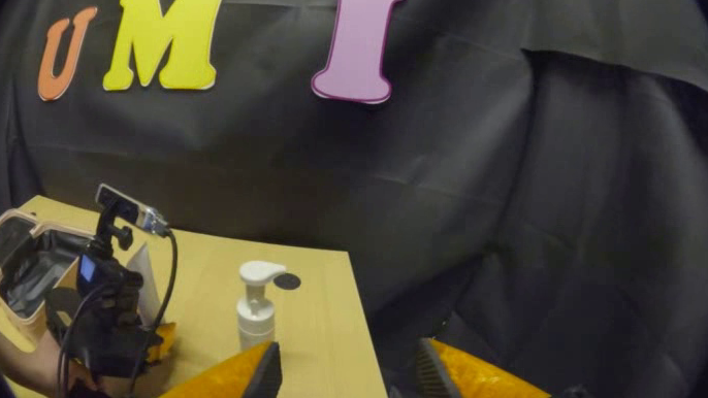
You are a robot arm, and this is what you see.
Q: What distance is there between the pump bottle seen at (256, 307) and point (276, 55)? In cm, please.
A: ~57.7 centimetres
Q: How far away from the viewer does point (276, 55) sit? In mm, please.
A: ~662 millimetres
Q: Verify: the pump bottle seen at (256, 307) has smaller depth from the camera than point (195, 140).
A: yes
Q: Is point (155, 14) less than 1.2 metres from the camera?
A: yes
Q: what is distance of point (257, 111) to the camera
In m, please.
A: ~0.706 metres
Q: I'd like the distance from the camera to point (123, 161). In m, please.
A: ~0.699 metres
